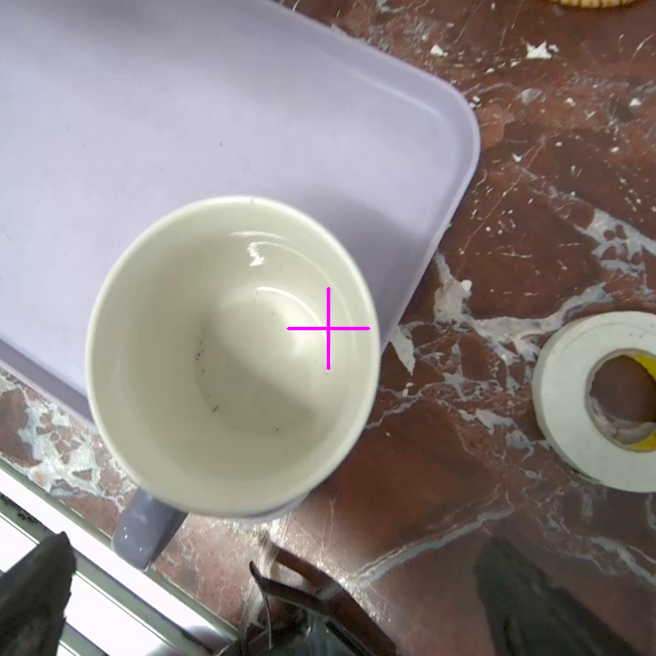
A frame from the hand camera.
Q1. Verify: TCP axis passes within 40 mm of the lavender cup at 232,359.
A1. yes

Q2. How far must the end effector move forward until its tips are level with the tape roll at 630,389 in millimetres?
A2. 90

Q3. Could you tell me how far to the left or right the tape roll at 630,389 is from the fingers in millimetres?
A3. right by 167

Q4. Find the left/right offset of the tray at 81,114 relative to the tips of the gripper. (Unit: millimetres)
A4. left by 102

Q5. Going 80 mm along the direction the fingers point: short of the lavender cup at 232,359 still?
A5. yes

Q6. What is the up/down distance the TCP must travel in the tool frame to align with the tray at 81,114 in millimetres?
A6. up by 81

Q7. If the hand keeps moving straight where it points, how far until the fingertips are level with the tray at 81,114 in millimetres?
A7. 194

